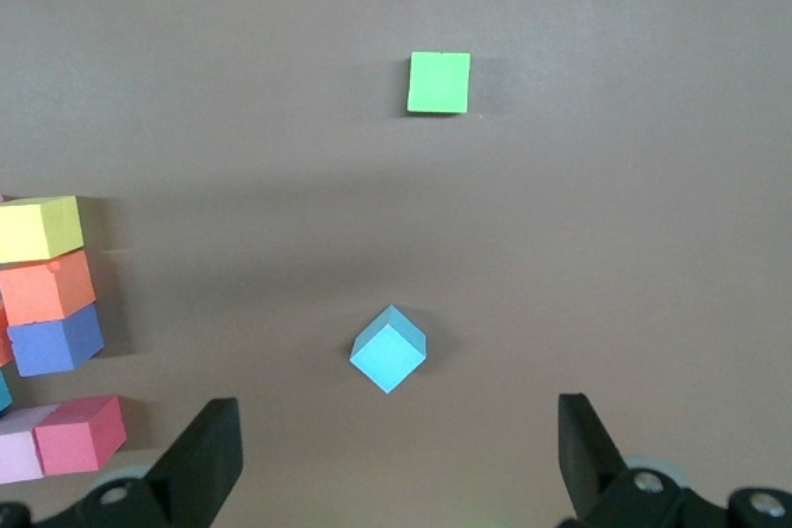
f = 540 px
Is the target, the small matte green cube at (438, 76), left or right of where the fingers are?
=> Confirmed: right.
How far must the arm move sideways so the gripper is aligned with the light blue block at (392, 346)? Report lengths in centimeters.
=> For the light blue block at (392, 346): 3.4 centimeters left.
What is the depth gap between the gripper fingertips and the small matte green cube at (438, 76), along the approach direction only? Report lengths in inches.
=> 15.5 inches ahead.
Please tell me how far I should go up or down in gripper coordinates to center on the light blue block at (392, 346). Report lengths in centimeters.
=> For the arm to point straight at the light blue block at (392, 346), its up/down shift in the end effector's frame is 14.3 centimeters down.
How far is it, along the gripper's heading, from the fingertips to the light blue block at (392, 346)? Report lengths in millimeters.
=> About 413 millimeters along the axis.
